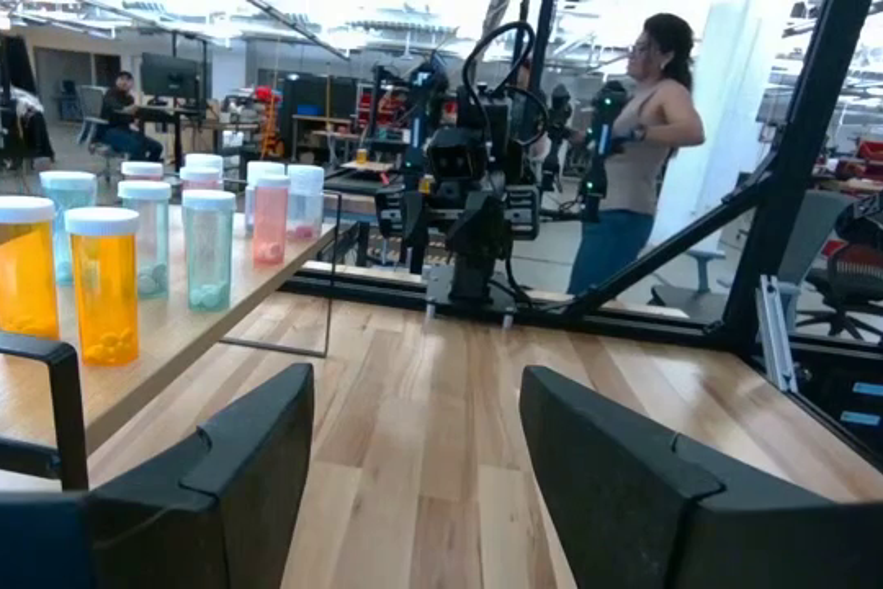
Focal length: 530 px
[request] What is the distance between the camera and the ribbed white cap at (0,210) (mm)? Answer in a sentence.
[reply] The ribbed white cap at (0,210) appears at a camera distance of 205 mm.
[request] How far must I translate sideways so my jaws align with the ribbed white cap at (0,210) (mm)? Answer in a sentence.
[reply] Measured left/right from the fingertips, the ribbed white cap at (0,210) sits 158 mm to the left.
[request] Is the pink translucent bottle at (272,185) further left than the gripper is?
[reply] yes
[request] How far ahead of your fingertips is the pink translucent bottle at (272,185), counting only the way the gripper faces (mm)? Answer in a sentence.
[reply] In the gripper's forward direction, the gap from the tips to the pink translucent bottle at (272,185) measures 278 mm.
[request] The ribbed white cap at (0,210): does the gripper go up or down in its camera picture to point straight at it? Answer in a sentence.
[reply] To point right at the ribbed white cap at (0,210), the image-frame shift for the gripper is up.
